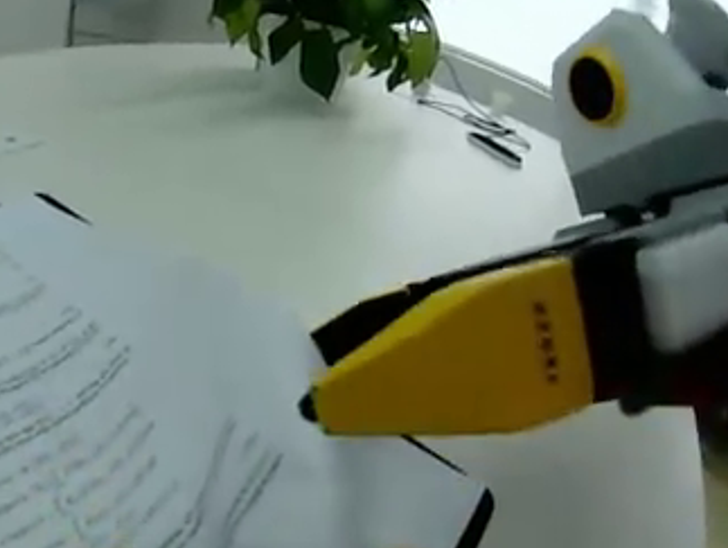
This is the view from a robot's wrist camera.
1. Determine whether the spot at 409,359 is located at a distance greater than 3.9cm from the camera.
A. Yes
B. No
A.
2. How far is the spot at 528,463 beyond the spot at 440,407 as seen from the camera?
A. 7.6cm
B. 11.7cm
B.
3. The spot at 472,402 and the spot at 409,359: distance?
1.4cm.
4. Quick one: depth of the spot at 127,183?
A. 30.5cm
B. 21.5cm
A.
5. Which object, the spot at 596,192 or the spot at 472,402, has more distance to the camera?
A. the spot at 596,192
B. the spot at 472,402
A.
